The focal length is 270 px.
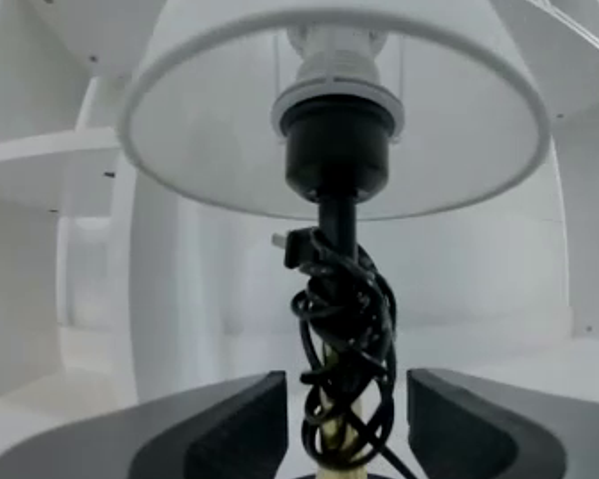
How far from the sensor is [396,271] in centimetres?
39.8

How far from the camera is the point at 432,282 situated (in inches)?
15.66

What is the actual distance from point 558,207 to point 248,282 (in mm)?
662

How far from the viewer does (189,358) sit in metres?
0.227

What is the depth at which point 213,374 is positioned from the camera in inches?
11.55

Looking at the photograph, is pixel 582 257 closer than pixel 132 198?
No

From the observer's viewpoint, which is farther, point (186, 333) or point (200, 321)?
point (200, 321)

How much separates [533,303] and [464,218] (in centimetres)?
23.8

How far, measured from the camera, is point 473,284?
400mm

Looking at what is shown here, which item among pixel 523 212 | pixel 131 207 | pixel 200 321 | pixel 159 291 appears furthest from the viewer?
pixel 523 212

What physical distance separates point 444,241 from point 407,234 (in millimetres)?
72

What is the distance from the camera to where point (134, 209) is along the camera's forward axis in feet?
0.488

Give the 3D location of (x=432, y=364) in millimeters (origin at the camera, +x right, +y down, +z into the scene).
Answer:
(201, 197, 360)

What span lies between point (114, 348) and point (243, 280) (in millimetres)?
258

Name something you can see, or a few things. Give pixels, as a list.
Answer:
- black cord [344,364]

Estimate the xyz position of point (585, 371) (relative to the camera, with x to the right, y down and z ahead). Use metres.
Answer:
(0.414, 0.200, 0.234)

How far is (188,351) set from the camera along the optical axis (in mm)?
226

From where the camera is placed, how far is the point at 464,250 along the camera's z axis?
0.407m
